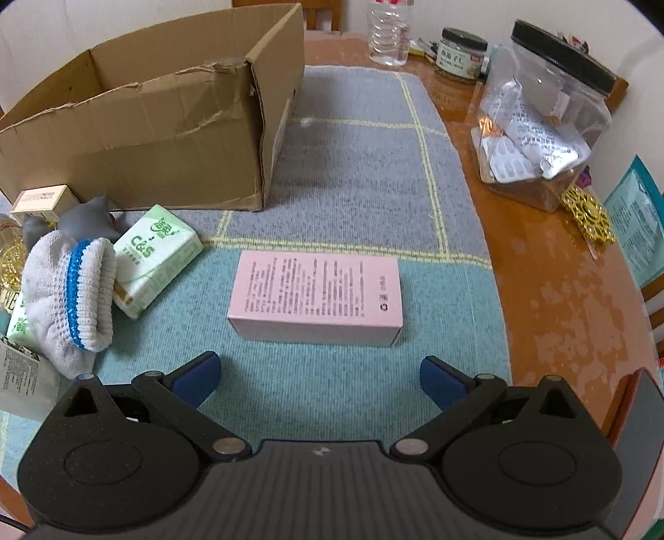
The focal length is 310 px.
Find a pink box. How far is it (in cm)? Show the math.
Pixel: (318, 296)
Endpoints: (231, 294), (402, 302)
Size in pixels = √((402 − 231)² + (302 − 294)²) = 171 px
Actual size ≈ 7.9 cm
Distance = focal length × actual size ÷ size in pixels = 310 × 7.9 ÷ 171 = 14.3 cm
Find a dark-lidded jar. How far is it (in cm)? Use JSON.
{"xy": [462, 52], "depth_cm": 31.5}
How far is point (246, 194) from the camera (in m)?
0.19
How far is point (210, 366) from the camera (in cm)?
11.9
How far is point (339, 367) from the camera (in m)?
0.15
